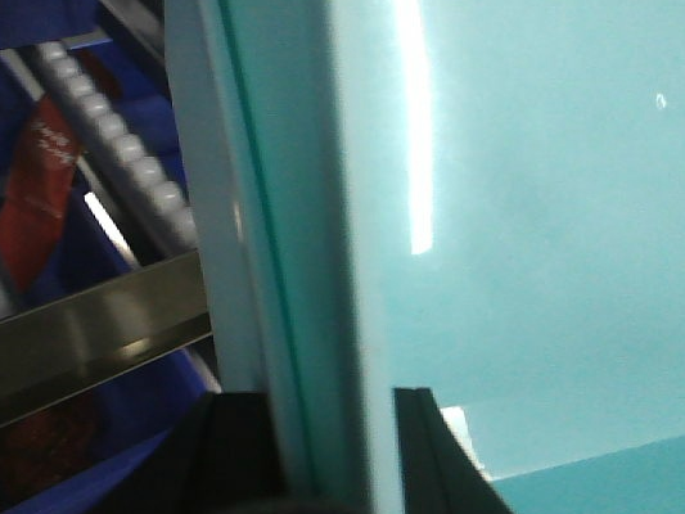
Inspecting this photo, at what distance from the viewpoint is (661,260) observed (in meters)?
0.216

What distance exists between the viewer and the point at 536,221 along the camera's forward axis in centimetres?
18.2

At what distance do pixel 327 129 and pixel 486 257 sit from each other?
4.27 inches

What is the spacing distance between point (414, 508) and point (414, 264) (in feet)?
0.306

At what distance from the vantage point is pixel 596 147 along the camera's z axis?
193mm

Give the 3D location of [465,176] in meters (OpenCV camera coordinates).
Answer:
(0.032, -0.021, 0.168)

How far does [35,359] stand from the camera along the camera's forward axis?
386 mm

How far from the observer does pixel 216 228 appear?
13.8 cm

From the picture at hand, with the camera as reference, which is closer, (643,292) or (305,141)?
(305,141)

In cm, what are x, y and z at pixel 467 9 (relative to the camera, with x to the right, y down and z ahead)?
(3.1, -6.2, 16.0)

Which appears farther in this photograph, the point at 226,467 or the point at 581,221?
the point at 581,221

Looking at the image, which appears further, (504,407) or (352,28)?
(504,407)

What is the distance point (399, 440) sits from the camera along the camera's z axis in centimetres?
8.9

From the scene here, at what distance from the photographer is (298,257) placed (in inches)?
3.34

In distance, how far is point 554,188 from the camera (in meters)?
0.184

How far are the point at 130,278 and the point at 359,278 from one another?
0.365 metres

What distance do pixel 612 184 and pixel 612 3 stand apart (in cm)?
5.3

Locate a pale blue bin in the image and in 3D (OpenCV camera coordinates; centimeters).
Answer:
[549,224], at (5.8, -0.9, 18.5)
